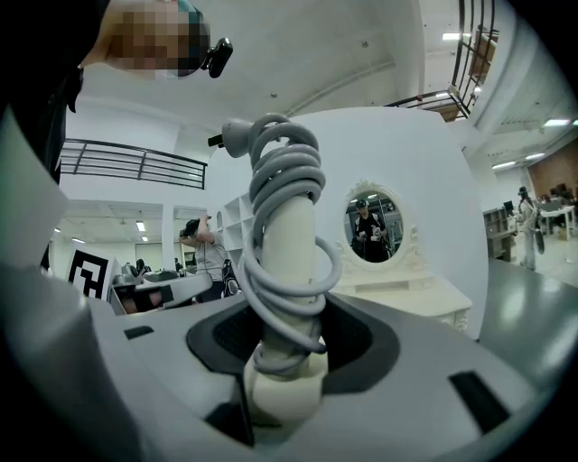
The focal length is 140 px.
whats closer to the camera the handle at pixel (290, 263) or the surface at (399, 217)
The handle at pixel (290, 263)
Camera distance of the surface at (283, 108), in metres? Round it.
Approx. 4.05 m
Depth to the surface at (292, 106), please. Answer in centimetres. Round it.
Approx. 405 cm
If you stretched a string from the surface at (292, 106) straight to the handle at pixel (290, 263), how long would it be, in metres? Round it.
Approx. 6.00 m
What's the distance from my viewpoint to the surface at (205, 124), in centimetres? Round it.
Approx. 324 cm
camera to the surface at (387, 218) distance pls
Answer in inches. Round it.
Approx. 36 in
